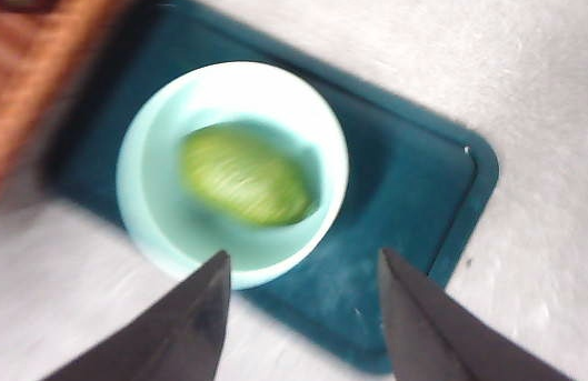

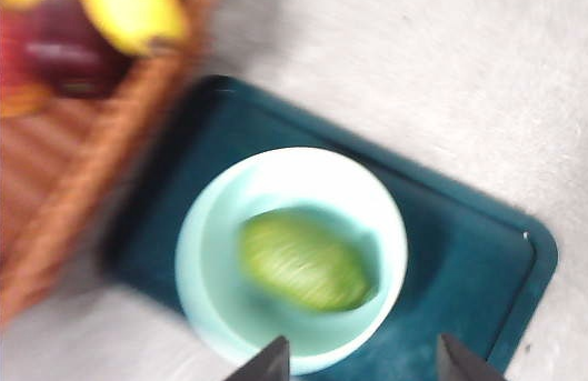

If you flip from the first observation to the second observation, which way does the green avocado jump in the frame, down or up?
down
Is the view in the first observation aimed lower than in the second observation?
yes
